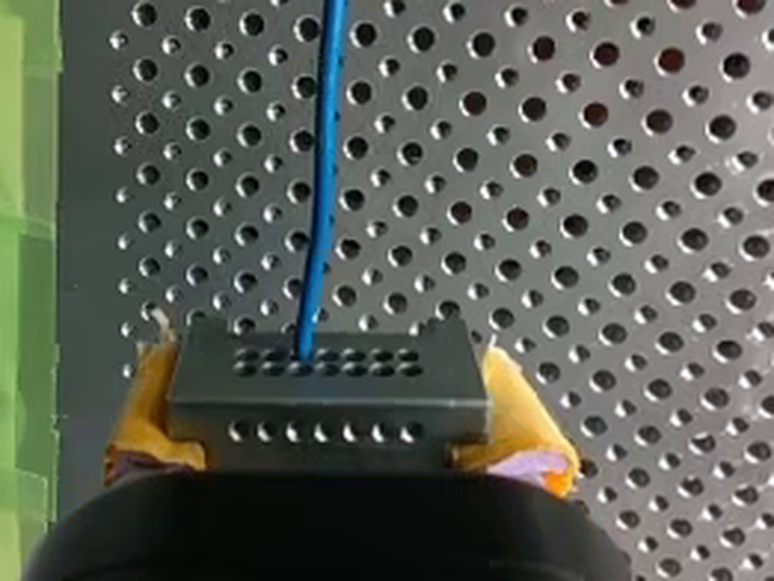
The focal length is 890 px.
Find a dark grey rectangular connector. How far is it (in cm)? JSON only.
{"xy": [366, 410], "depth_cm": 11.2}
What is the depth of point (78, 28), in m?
0.328
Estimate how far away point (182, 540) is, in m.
0.077
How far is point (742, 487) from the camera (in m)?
0.348
